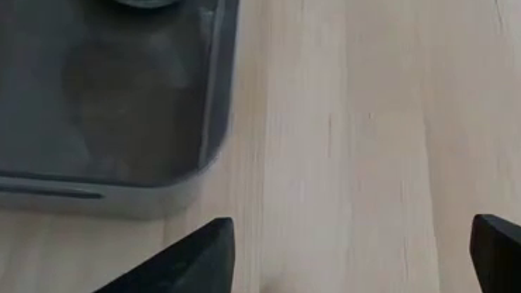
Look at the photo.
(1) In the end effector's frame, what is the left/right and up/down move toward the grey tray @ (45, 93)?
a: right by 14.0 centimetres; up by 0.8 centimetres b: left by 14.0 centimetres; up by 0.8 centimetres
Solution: b
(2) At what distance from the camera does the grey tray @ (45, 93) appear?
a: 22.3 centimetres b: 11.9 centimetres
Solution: a
